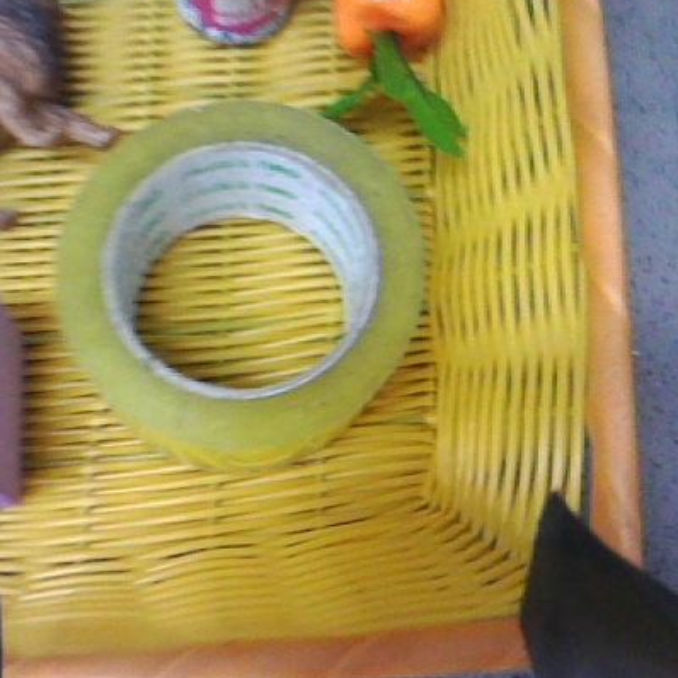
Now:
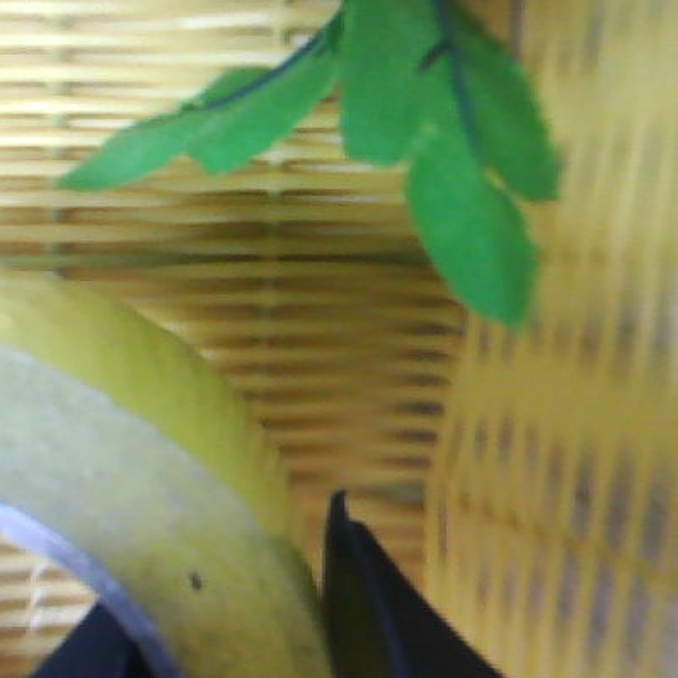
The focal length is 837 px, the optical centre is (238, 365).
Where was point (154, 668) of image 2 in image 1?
on the gripper
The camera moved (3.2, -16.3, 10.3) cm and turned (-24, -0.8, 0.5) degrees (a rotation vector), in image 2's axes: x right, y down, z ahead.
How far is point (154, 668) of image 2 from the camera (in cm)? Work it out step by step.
In image 1: it moves with the camera, so can't triangulate
Estimated depth ≈ 8.1 cm
